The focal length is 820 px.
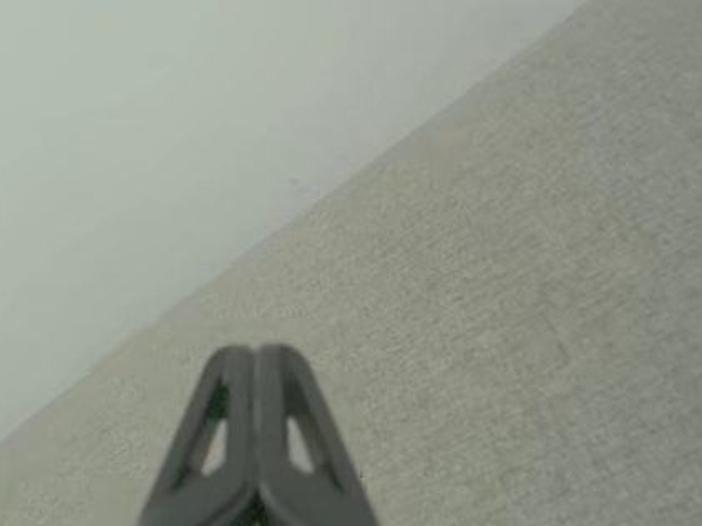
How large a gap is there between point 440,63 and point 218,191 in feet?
0.664

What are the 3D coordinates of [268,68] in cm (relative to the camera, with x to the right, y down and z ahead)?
(-6.6, -14.9, 62.9)

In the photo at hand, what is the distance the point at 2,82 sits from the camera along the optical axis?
24.44 inches

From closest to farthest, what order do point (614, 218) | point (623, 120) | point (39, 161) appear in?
point (614, 218)
point (623, 120)
point (39, 161)

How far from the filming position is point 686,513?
0.633ft

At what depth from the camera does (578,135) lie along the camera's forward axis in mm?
328

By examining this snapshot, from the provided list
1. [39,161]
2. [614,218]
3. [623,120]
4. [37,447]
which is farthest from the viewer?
[39,161]

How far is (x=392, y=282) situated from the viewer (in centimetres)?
33.6

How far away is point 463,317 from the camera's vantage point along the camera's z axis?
11.40 inches

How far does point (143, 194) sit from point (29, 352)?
211 mm

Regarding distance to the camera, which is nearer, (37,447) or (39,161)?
(37,447)

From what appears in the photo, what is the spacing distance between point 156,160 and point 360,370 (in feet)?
1.342

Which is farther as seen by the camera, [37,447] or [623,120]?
[37,447]

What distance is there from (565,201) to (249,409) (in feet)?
0.764

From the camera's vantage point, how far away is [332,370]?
0.317 m

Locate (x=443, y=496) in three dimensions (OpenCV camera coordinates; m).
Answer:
(0.027, 0.068, 0.238)

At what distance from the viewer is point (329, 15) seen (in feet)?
2.008

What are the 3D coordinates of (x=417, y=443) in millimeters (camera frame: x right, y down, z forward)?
(20, 57, 258)

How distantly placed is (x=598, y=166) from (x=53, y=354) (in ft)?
1.942

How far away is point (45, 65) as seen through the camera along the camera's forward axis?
616 mm

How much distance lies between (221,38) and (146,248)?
19.3 cm

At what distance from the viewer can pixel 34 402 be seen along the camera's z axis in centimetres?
77.6

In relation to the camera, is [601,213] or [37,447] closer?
[601,213]
